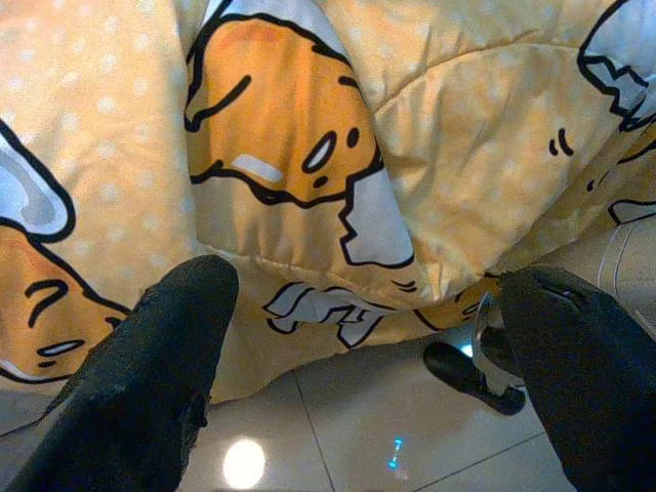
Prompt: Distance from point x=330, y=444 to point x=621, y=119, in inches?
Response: 24.6 in

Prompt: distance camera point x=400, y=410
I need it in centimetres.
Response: 73.1 cm

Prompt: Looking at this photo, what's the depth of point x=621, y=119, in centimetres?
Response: 35.5 cm

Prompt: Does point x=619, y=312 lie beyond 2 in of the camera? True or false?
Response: true

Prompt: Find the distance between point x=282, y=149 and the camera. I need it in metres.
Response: 0.268 m

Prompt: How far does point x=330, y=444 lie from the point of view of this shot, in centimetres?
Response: 71.4 cm

